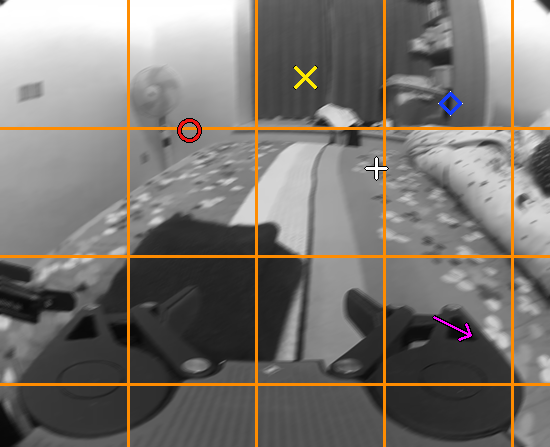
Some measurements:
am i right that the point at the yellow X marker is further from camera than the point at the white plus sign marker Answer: Yes
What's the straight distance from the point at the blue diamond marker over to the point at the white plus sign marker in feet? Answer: 4.7 ft
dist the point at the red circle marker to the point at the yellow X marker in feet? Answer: 4.3 ft
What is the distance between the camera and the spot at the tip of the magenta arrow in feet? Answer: 0.2 ft
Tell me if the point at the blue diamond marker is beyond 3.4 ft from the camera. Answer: Yes
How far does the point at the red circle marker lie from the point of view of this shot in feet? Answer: 6.8 ft
